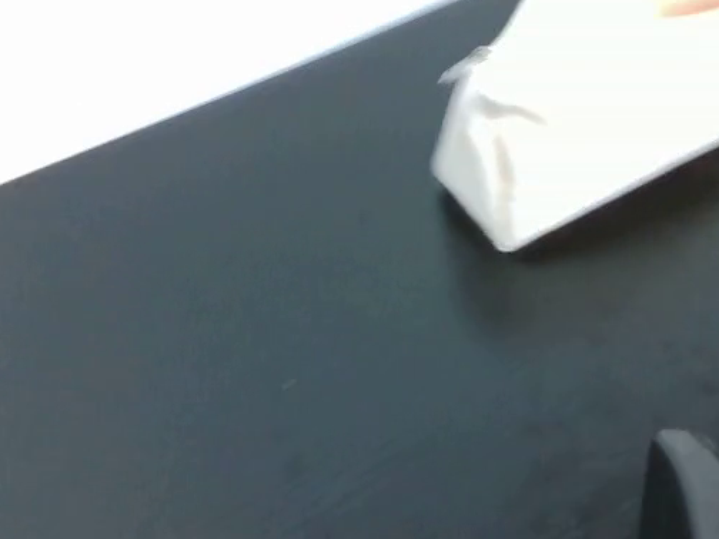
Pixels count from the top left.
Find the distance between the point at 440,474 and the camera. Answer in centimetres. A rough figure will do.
33

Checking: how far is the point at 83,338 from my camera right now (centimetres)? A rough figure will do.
37

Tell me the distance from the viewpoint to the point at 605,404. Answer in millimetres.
350

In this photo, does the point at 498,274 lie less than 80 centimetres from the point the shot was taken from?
Yes.

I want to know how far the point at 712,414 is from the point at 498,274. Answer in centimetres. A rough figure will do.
11

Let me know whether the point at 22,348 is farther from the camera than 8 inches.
Yes.

